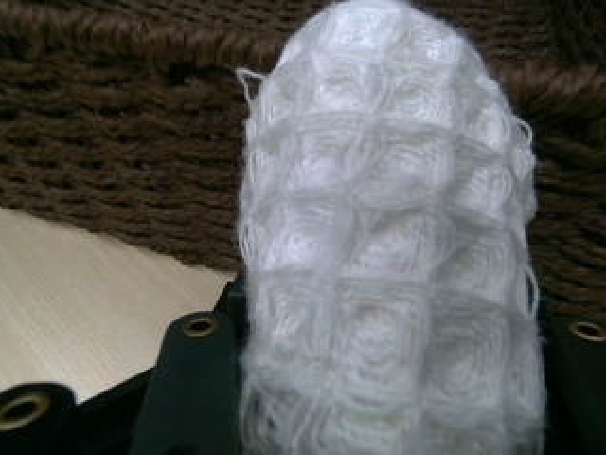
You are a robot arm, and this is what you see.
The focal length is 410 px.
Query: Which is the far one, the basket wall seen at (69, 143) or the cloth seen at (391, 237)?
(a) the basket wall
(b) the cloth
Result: (a) the basket wall
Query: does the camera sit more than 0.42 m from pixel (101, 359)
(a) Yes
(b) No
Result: (b) No
